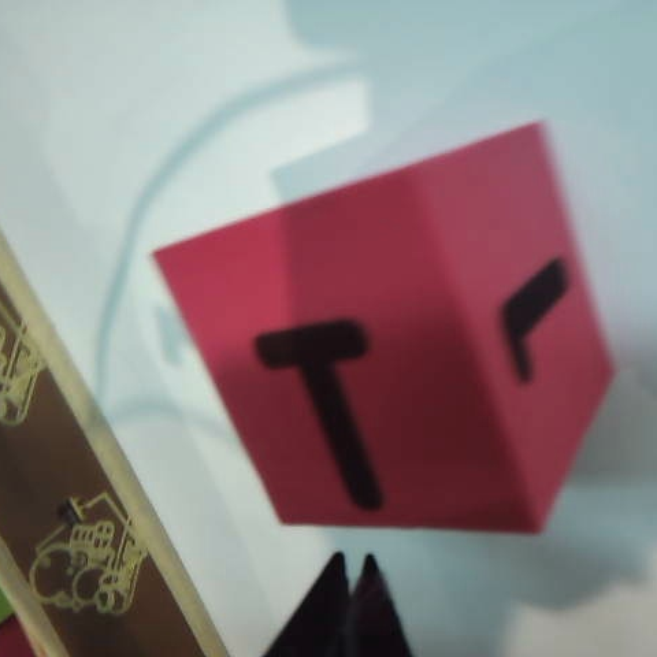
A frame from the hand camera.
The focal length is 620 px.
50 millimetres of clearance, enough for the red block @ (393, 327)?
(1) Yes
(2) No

2

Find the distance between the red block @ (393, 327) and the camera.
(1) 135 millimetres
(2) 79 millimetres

2

